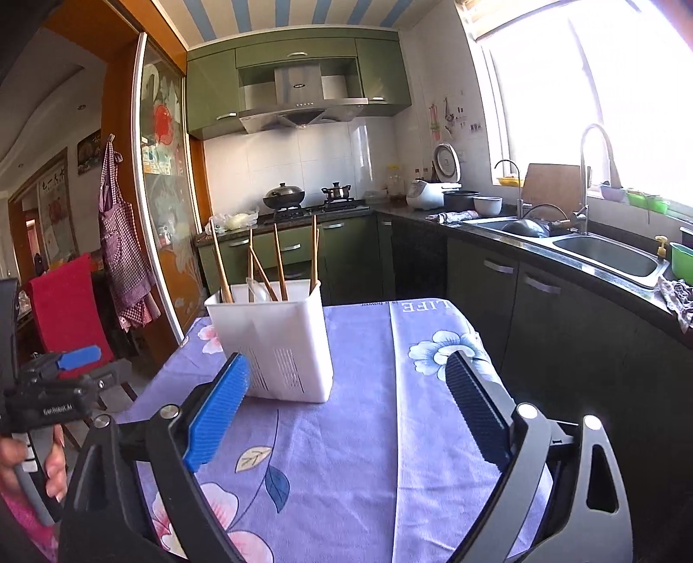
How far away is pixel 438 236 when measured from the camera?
1.067m

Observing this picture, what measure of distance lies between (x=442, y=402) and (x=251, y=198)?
2.206m

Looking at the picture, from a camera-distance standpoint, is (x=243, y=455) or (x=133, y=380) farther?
(x=133, y=380)

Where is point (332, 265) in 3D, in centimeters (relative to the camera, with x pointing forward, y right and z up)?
(186.5, -8.1, 14.5)

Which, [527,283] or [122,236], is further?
[122,236]

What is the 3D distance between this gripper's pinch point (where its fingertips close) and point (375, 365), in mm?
289

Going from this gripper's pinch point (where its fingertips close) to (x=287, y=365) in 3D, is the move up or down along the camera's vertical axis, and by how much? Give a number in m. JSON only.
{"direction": "down", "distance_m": 0.061}

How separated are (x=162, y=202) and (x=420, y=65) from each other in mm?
2061

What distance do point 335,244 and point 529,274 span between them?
136.2cm

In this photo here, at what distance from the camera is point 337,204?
200.7 centimetres

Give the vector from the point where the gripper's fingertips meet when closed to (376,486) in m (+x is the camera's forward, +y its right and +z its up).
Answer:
(0.081, 0.031, -0.164)

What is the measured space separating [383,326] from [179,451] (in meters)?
0.467

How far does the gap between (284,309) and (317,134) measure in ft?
7.316

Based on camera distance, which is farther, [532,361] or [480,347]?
[532,361]

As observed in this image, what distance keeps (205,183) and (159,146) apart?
0.803 metres

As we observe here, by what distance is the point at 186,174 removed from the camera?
1.577 metres

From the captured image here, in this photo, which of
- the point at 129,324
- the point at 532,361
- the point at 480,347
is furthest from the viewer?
the point at 129,324

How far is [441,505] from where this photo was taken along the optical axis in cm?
17.5

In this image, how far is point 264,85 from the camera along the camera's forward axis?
1759 millimetres

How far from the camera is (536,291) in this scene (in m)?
0.579

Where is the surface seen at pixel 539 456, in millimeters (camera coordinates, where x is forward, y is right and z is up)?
(46, 52, -46)

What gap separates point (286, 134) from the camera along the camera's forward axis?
199.4 cm

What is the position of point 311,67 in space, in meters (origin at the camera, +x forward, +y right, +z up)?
(1.561, -0.260, 1.713)

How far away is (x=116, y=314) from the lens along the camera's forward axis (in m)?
1.079

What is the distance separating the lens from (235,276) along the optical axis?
68.56 inches

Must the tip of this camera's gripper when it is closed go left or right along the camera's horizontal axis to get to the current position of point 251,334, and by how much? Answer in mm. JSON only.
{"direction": "left", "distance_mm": 111}

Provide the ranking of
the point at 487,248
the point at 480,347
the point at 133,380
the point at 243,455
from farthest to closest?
1. the point at 133,380
2. the point at 487,248
3. the point at 480,347
4. the point at 243,455
